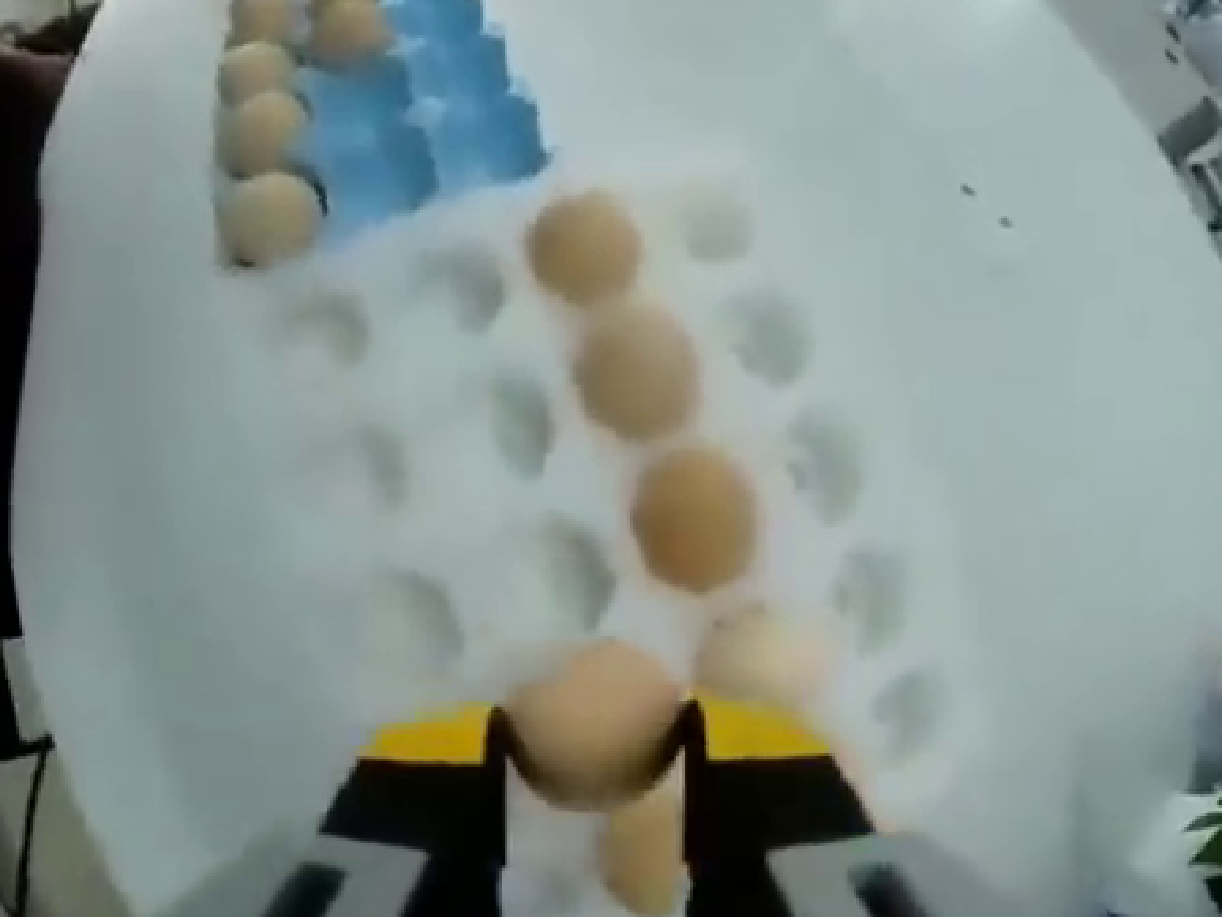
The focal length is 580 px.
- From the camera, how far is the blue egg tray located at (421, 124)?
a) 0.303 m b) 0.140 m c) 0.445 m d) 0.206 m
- d)
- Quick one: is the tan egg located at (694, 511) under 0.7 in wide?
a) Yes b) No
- b)
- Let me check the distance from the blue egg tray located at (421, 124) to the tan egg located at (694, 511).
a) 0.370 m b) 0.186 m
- b)
